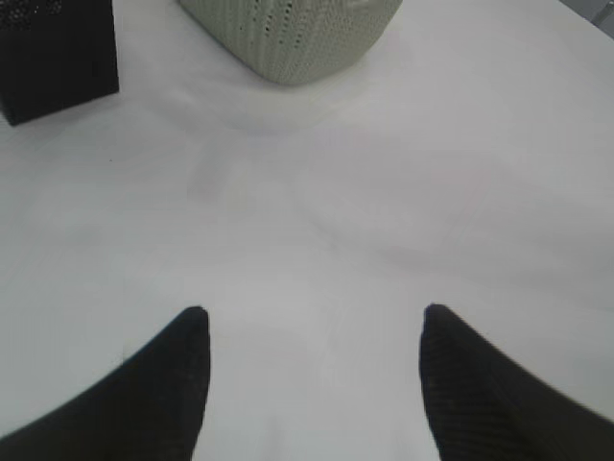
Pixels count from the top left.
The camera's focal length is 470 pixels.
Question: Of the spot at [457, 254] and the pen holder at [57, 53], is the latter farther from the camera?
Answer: no

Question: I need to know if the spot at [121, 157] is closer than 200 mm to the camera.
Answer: no

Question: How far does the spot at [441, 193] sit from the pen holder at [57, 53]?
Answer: About 26.7 cm.

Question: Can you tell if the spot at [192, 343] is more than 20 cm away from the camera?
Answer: no

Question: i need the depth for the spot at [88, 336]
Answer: The depth is 23.1 cm.

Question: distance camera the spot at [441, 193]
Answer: Looks like 35.1 cm.

